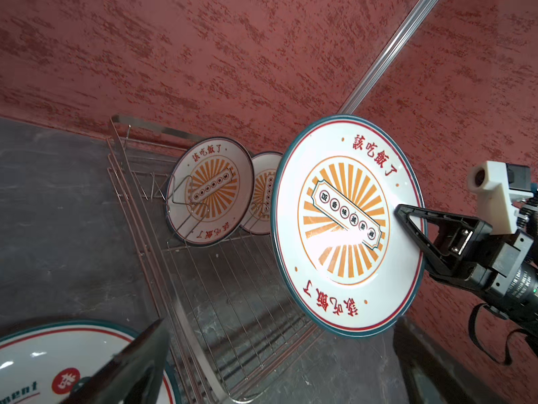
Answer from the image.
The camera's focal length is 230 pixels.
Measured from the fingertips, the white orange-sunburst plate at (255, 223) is 405 millimetres away.
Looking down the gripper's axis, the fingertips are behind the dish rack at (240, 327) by 175 millimetres.
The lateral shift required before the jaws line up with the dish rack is 62 millimetres to the left.
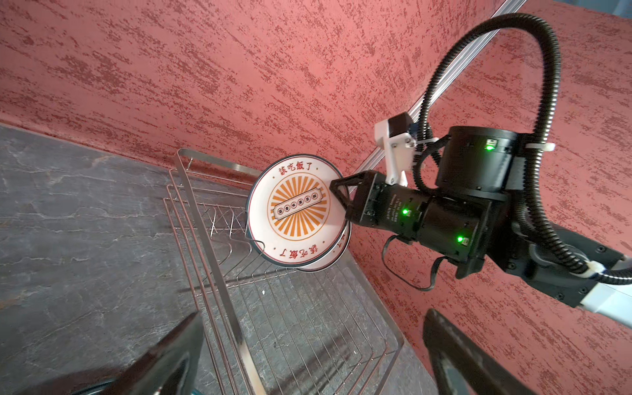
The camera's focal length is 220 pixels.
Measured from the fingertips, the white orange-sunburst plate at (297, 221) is 279 millimetres away.
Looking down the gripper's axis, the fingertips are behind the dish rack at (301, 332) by 198 millimetres.
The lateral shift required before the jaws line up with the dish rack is 18 millimetres to the left.
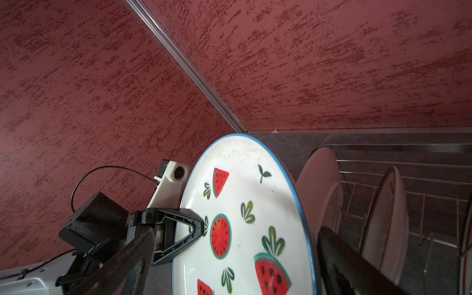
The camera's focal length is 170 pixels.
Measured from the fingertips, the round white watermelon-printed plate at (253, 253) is 57 millimetres away.
